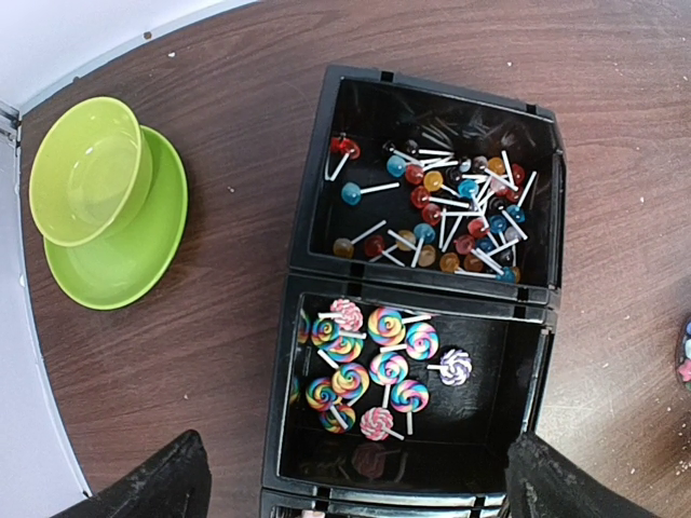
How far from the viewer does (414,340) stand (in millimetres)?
248

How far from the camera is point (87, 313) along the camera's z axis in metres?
0.252

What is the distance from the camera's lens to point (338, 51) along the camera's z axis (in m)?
0.270

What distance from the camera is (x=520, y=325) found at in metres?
0.237

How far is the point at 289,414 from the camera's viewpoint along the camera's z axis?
181 millimetres

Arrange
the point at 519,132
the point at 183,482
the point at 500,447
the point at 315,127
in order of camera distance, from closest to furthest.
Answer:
1. the point at 183,482
2. the point at 315,127
3. the point at 519,132
4. the point at 500,447

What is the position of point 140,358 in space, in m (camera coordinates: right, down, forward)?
(-0.172, 0.071, 0.251)

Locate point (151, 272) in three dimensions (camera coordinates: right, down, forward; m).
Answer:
(-0.152, 0.002, 0.242)

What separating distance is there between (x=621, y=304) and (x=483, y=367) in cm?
14.5

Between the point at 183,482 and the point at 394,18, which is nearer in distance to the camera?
the point at 183,482

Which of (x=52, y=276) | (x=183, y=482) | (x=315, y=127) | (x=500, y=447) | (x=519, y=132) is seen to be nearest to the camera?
(x=183, y=482)

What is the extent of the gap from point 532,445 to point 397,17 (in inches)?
13.24

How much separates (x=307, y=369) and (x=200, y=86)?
249 mm

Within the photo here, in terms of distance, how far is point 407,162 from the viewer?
25.1cm

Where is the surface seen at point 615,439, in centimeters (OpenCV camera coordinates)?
(24.3, 15.8, 25.3)

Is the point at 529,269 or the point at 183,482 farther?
the point at 529,269

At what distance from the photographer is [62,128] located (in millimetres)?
207

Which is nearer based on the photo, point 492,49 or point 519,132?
point 519,132

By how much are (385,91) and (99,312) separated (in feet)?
0.910

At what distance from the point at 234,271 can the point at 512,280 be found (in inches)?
7.73

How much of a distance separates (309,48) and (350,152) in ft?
0.373

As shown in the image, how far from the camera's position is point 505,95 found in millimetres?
270

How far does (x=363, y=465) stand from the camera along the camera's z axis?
0.203 m
